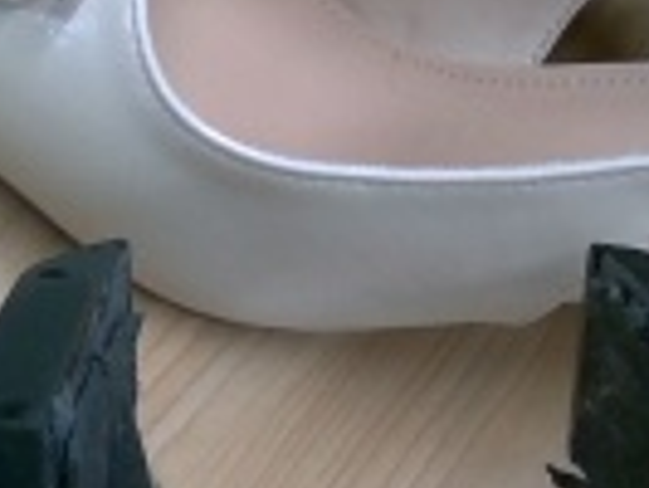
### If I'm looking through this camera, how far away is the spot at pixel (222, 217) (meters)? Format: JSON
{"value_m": 0.154}

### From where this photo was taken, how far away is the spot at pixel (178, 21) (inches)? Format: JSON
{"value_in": 6.9}

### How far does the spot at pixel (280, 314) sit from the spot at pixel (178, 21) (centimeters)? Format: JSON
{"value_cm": 5.1}

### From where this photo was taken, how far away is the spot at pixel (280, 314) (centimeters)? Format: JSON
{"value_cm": 16.8}

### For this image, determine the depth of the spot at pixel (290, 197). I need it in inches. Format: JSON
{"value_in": 5.9}

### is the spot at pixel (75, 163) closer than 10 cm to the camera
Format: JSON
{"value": false}

